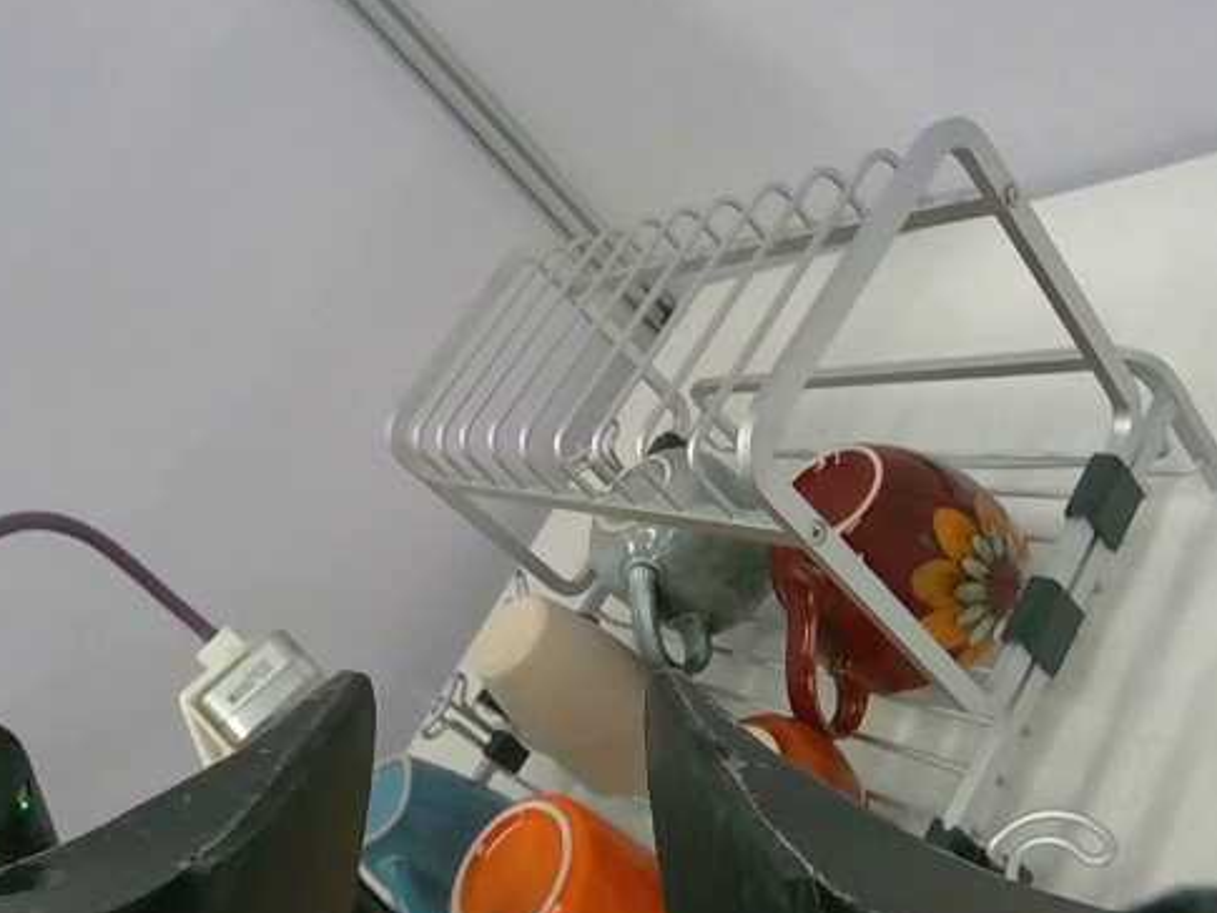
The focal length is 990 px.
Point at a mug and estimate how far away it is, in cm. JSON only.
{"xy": [558, 906], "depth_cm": 39.6}
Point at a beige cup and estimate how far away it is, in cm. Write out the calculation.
Pixel: (558, 673)
Endpoints: (534, 746), (617, 641)
Size in the image = sqrt((617 - 534)**2 + (746 - 641)**2) = 134 px
Actual size ~ 7.0 cm
Distance = focal length * actual size / size in the image = 990 * 7.0 / 134 = 51.7 cm
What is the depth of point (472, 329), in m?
0.564
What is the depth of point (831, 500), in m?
0.434
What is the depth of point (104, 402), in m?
0.734
